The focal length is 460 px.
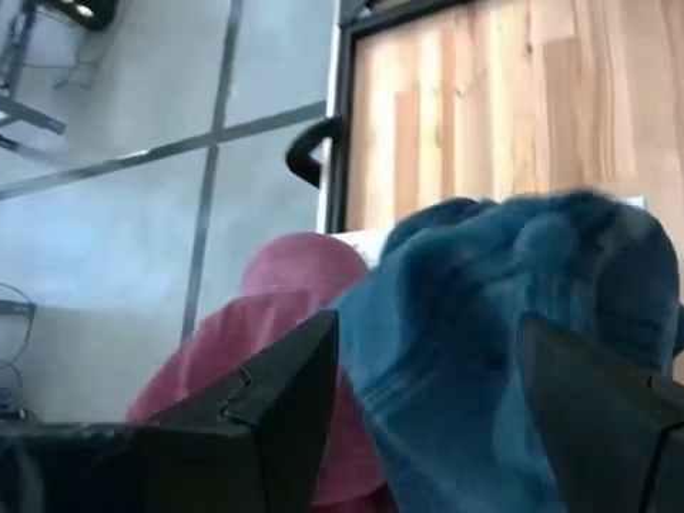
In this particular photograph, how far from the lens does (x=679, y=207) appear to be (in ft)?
1.227

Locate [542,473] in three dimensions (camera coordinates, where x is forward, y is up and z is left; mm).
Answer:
(172, -85, -78)

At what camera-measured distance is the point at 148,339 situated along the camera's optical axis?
2.067 meters

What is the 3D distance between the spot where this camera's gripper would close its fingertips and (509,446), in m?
0.101

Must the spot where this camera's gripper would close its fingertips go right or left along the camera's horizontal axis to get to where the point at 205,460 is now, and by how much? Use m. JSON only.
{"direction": "left", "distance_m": 0.034}

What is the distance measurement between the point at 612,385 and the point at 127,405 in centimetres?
227.5

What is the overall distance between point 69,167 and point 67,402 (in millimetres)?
1349

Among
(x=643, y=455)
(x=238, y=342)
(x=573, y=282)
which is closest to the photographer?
(x=643, y=455)

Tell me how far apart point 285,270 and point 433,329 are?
0.648 feet

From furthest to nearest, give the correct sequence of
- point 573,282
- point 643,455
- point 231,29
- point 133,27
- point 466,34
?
point 133,27
point 231,29
point 466,34
point 573,282
point 643,455

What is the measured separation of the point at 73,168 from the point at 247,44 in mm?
1338

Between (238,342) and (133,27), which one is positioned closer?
(238,342)

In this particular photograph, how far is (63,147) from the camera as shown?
114.84 inches

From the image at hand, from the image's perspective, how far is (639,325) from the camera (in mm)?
165

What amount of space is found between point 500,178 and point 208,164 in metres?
1.852

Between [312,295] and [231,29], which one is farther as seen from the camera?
[231,29]

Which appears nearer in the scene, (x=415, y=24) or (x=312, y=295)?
(x=312, y=295)

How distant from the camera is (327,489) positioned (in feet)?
0.834

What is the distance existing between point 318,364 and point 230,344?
0.234 m

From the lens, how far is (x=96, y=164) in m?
2.673

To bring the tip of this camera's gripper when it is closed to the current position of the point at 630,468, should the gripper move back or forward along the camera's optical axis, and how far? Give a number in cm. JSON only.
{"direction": "back", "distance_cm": 4.6}

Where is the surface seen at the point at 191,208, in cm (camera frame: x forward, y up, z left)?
(212.1, 21.1, 65.8)

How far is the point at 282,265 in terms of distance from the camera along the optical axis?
0.359 m

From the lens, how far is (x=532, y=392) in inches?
3.69

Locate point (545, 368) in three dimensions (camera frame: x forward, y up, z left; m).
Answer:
(0.087, -0.022, -0.040)

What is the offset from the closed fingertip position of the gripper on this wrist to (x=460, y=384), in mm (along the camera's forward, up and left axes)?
(72, -31, -26)

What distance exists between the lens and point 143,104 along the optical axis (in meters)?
2.553
